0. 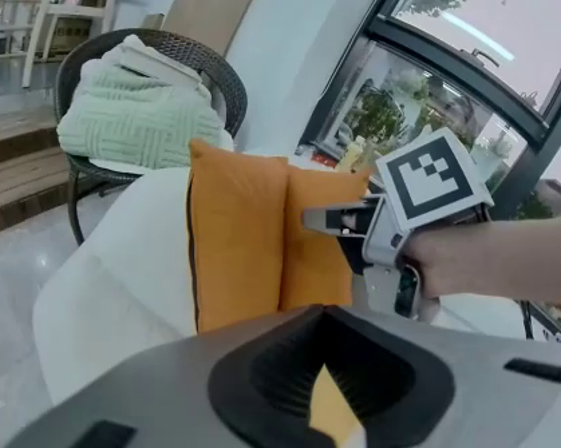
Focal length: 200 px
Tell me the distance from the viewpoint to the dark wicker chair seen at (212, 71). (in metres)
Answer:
0.605 m
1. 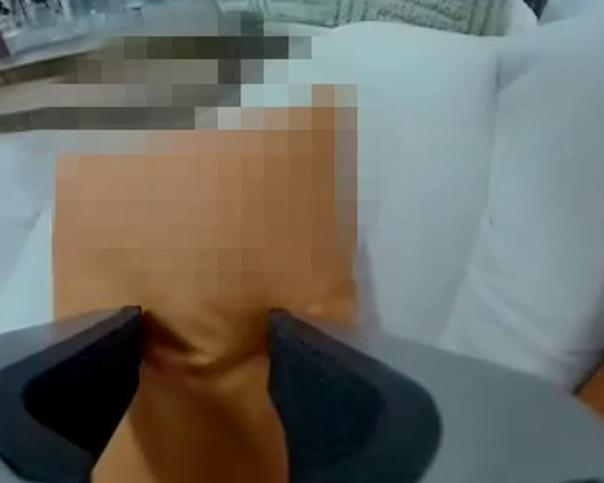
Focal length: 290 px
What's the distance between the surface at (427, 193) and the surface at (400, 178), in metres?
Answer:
0.022 m
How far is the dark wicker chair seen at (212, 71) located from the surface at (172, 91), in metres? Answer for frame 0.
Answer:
0.285 m
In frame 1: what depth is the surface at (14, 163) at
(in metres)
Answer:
0.665 m
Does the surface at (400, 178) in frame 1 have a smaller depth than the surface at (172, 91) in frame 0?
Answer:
yes
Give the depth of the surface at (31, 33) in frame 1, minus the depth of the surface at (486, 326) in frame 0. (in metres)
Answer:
0.348 m
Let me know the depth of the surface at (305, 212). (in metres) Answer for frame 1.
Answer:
0.126 m
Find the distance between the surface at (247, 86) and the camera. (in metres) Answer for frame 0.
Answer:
0.674 m
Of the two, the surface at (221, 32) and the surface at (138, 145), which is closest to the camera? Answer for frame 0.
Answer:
the surface at (138, 145)
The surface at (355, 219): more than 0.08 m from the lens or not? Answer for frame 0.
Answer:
yes
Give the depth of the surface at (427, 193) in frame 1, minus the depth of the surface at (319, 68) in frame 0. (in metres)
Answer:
-0.416 m
